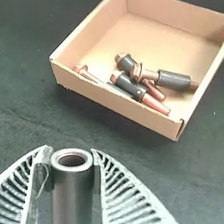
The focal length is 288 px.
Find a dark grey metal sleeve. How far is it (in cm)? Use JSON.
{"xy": [70, 197], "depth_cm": 12.4}
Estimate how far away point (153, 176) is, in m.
0.282
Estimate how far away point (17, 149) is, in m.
0.317
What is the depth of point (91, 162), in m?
0.124
